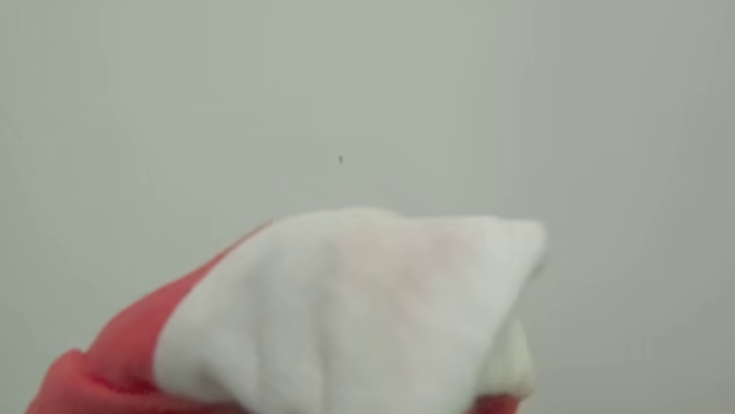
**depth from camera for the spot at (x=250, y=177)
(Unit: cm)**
60 centimetres

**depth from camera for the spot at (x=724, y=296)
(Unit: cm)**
62 centimetres

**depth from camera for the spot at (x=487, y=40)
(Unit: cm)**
58 centimetres

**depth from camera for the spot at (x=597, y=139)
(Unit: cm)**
60 centimetres

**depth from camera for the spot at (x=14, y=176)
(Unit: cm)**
60 centimetres

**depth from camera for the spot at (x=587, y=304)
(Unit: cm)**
62 centimetres

